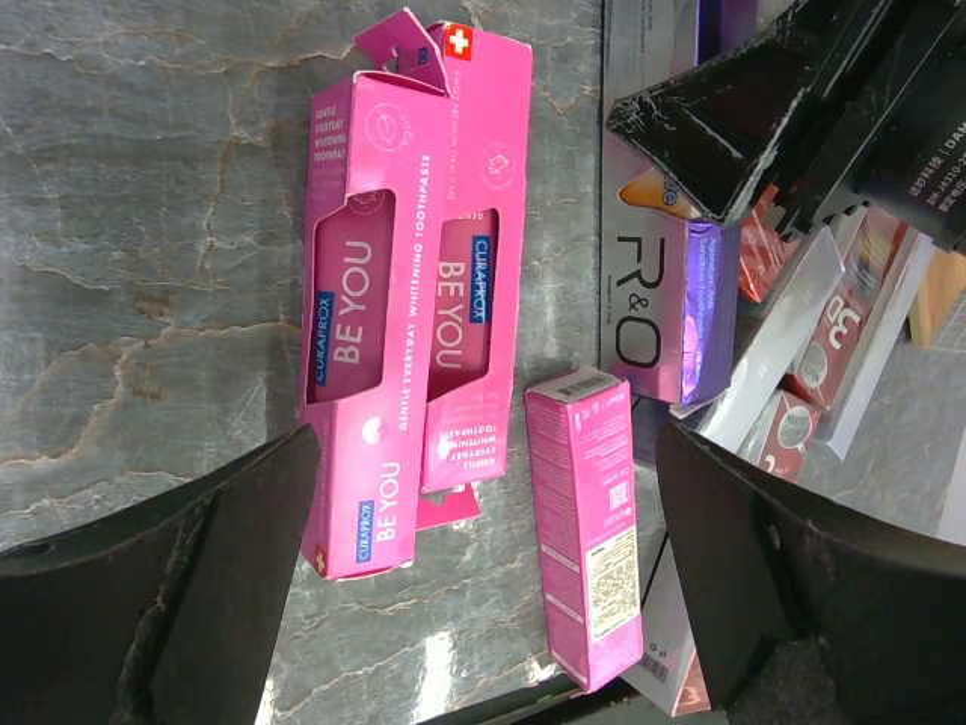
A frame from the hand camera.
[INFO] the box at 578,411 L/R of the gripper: right
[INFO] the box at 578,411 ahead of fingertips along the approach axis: 65 millimetres
